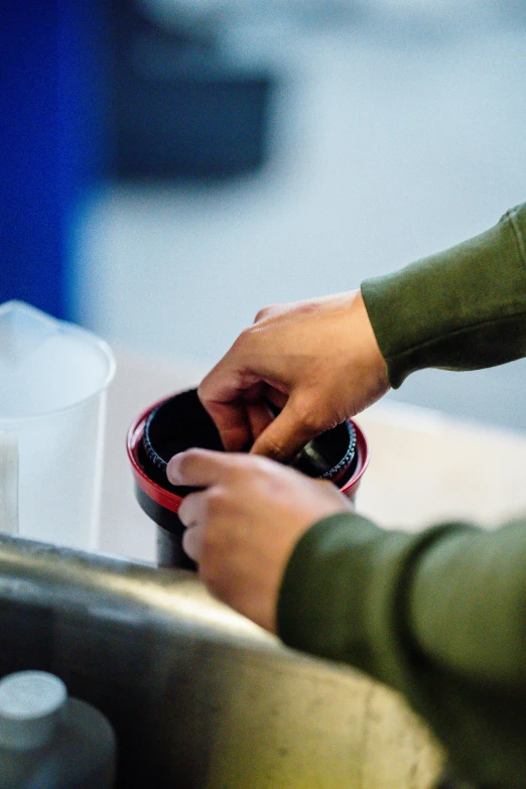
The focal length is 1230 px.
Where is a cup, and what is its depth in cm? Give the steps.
Location: (202, 431)
Endpoints: (133, 470), (367, 451)
Apparent span = √((367 − 133)² + (470 − 451)²) = 235 px
Physical span ≈ 12.3 cm
Depth = focal length × physical span / apparent span = 1230 × 12.3 / 235 = 64.4 cm
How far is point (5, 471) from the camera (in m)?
0.609
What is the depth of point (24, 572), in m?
0.588
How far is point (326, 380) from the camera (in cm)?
64.7
